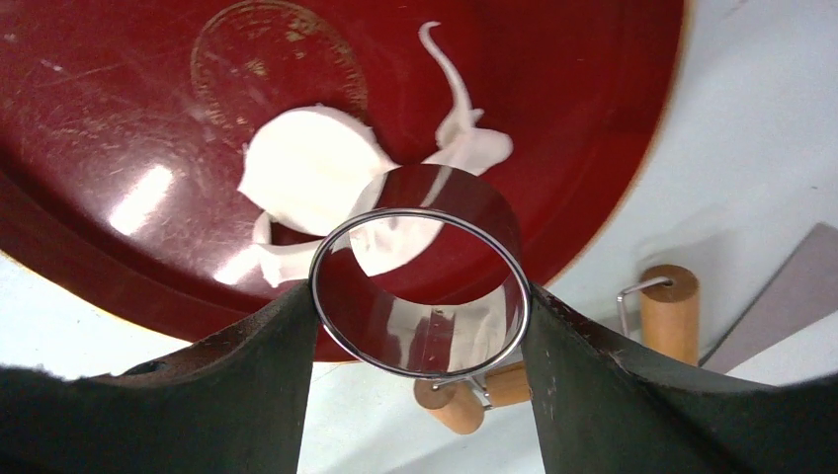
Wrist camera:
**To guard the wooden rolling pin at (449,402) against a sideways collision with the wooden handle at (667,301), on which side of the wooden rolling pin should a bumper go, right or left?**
Right.

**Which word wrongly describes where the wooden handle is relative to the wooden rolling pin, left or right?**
Left.

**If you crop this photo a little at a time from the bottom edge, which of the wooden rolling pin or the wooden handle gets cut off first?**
The wooden rolling pin.

